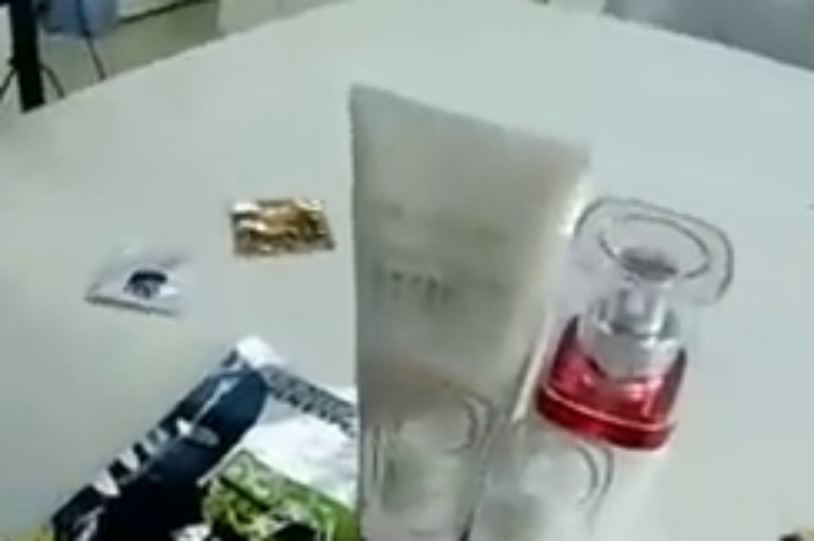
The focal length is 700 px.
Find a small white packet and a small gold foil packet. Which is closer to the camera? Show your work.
Small white packet: at (141, 282), depth ~ 39.8 cm
Small gold foil packet: at (281, 228), depth ~ 46.2 cm
Compare the depths: 39.8 < 46.2
Closer to the camera: small white packet
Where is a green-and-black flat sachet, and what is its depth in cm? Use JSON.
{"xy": [211, 519], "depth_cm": 25.9}
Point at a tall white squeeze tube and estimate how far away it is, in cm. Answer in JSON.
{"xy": [442, 275], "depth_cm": 16.8}
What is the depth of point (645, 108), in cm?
72.1
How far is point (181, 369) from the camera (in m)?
0.340
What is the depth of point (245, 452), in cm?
29.1
